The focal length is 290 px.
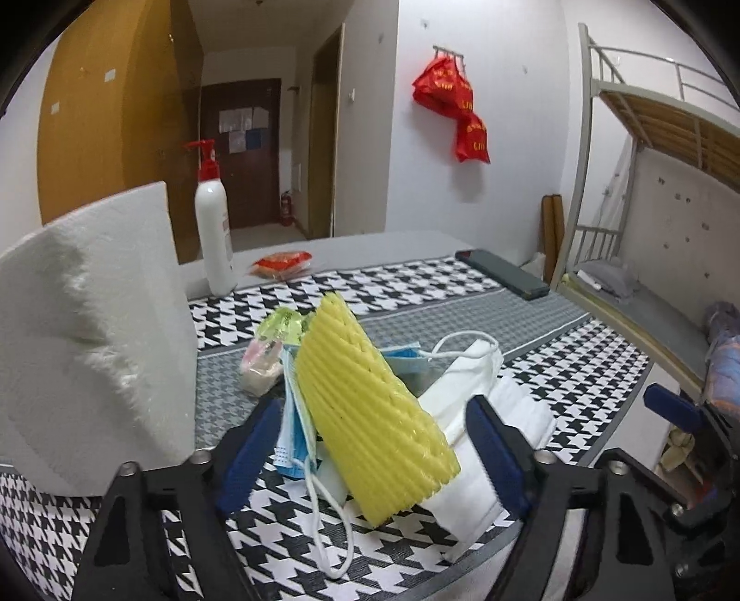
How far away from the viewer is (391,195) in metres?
1.291

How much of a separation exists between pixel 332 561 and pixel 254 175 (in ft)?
12.611

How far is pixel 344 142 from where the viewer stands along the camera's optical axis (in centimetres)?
159.7

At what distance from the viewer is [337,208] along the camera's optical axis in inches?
76.57

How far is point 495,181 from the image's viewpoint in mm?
1479

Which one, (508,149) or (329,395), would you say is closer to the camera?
(329,395)

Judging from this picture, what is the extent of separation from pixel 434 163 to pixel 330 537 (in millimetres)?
1518

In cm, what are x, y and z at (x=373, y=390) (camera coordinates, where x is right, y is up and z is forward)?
(0.1, -2.9, 11.6)

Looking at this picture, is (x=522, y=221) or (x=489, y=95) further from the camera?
(x=522, y=221)

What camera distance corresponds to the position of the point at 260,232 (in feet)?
10.396

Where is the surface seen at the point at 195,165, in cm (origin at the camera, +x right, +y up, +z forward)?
(-204.2, 181.0, 246.4)

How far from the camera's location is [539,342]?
0.900ft

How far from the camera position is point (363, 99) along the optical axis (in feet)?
4.103

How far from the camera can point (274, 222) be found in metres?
3.507

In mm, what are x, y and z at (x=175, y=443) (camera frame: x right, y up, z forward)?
(-108, -66, 119)

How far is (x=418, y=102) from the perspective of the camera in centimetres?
103.6

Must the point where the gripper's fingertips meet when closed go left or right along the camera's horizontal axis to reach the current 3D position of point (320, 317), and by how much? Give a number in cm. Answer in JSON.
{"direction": "left", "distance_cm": 2.7}

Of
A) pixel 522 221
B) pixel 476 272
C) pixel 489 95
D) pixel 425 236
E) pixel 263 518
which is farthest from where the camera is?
pixel 522 221

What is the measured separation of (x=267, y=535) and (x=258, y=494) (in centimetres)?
2.7

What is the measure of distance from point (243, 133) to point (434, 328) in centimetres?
373.1

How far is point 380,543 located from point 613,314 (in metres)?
1.394

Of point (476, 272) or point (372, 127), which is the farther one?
point (372, 127)

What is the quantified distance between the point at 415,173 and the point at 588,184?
148.6cm

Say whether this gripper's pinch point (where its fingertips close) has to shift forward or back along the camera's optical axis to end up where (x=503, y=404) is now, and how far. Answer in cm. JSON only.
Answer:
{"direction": "forward", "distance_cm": 3.8}

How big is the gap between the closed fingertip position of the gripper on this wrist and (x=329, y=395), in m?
0.023

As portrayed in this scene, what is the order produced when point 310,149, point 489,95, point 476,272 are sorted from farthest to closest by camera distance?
point 310,149, point 489,95, point 476,272

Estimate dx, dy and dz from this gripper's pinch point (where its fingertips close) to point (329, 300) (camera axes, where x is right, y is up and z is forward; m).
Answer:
(-0.022, 0.046, 0.018)
